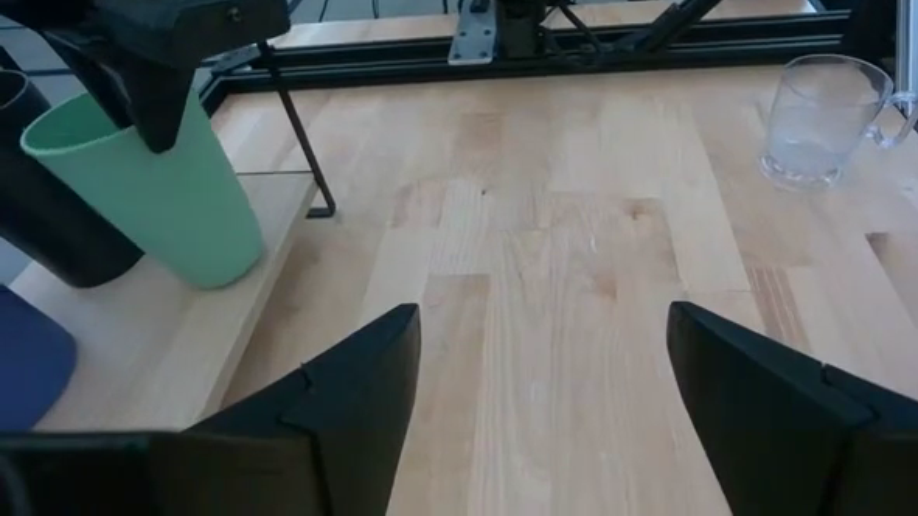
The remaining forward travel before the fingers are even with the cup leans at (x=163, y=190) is 0.17 m.
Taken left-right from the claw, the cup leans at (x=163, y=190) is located 0.20 m to the left.
